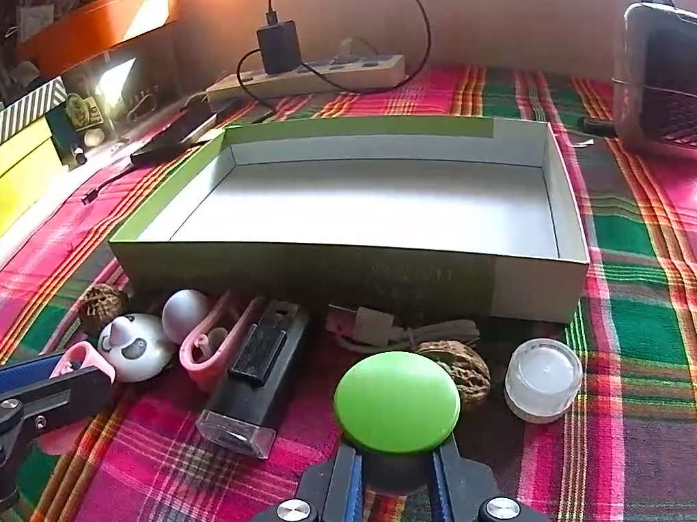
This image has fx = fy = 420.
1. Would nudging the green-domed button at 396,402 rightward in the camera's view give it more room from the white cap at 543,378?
no
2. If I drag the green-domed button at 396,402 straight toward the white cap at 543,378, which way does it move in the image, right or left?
right
